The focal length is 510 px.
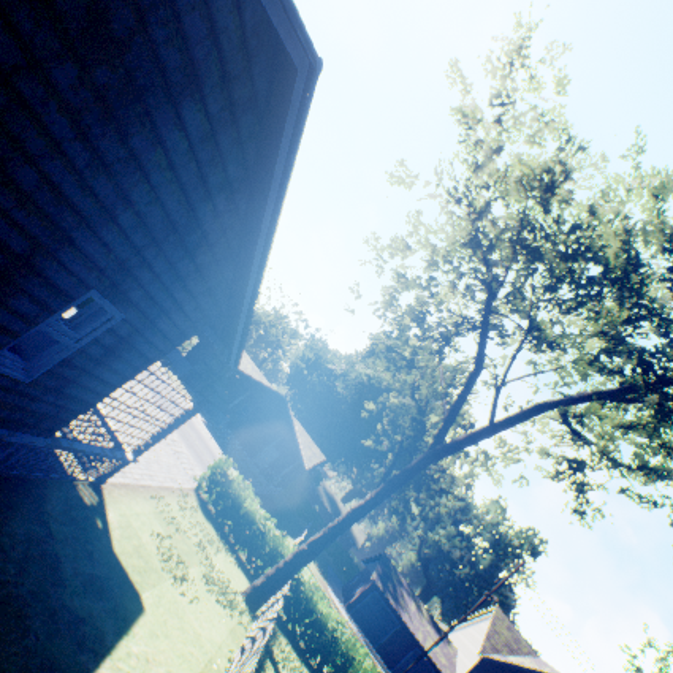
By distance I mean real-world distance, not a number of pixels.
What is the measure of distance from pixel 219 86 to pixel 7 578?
24.1 ft

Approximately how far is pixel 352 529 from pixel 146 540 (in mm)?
69154

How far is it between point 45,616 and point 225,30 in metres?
8.22

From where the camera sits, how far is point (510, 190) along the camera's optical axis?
744 inches

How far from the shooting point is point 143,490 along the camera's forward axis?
1549 cm

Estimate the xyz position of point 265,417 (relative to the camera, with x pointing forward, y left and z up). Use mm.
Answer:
(49514, 7085, -7911)

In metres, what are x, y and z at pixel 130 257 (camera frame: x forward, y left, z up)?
(6.24, 2.60, 0.99)

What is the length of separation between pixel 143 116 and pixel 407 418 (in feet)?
121

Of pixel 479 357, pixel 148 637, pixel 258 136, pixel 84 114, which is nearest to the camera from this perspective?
pixel 84 114

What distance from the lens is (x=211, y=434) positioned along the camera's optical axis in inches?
1592

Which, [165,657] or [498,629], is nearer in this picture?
[165,657]

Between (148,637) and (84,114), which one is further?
(148,637)

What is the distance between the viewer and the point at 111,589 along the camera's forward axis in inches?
382

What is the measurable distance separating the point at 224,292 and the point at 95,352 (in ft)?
7.57

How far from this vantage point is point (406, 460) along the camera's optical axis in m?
40.2

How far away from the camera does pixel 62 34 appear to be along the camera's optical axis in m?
3.64

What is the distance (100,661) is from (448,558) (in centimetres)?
7763

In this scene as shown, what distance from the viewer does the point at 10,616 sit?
6736 millimetres

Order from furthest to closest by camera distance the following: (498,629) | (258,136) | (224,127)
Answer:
(498,629), (258,136), (224,127)

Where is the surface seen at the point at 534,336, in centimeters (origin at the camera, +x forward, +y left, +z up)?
(2051, -782, 1)

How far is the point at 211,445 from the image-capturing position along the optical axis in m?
35.8

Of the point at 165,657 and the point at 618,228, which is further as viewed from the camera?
the point at 618,228

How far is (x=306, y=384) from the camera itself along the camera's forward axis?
73578 millimetres
